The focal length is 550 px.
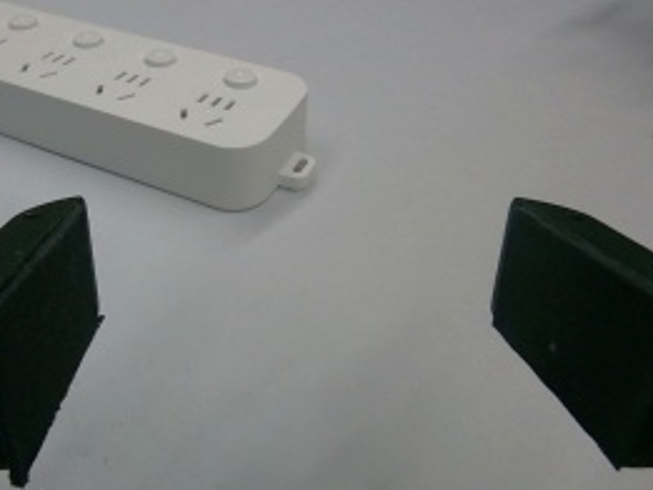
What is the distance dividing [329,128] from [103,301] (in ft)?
0.483

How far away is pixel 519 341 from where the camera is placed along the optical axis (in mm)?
104

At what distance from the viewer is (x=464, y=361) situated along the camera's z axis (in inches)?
7.22

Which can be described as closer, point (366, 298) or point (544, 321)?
point (544, 321)

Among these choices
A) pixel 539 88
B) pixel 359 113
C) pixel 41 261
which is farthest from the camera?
pixel 539 88

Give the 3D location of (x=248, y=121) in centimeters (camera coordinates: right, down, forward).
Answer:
(-3.2, -5.0, 22.0)

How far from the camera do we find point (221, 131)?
8.37 inches

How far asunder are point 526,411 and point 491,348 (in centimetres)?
2.3

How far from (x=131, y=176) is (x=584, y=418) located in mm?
197

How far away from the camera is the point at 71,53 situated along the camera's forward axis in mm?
247

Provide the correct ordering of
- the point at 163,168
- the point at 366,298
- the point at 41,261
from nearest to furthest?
the point at 41,261, the point at 366,298, the point at 163,168

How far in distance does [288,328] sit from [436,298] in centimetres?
5.6

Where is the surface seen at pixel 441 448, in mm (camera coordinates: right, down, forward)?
(32, 58, 159)

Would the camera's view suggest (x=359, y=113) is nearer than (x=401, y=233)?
No

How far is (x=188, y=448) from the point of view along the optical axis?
0.490ft

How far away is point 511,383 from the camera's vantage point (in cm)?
17.9

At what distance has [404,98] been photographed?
0.309m

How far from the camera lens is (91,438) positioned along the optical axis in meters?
0.147

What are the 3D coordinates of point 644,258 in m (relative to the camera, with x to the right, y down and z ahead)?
(0.046, 0.002, 0.086)

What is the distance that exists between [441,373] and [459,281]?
44mm

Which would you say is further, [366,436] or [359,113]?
[359,113]

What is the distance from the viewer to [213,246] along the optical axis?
0.686 ft

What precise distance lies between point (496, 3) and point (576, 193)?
0.232 meters
